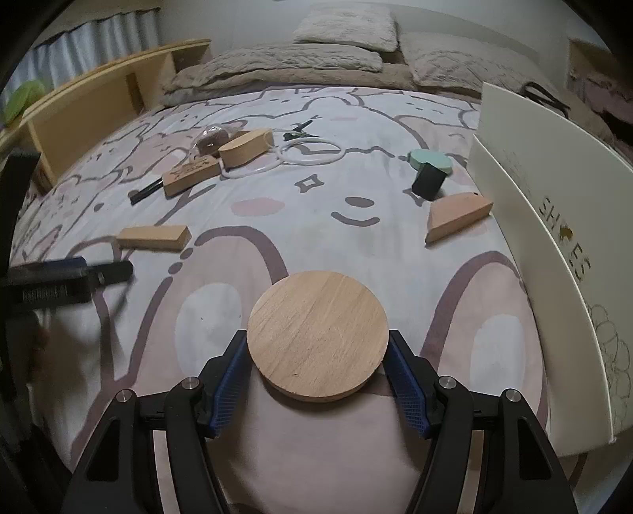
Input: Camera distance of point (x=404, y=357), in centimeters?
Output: 9.1
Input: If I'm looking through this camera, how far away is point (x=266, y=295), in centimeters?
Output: 12.1
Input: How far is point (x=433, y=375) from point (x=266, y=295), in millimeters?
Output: 86
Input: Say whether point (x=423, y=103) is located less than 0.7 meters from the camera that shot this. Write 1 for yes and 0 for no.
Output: 1
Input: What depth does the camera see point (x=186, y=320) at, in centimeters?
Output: 13.1
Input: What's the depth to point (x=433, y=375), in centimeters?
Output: 7.8
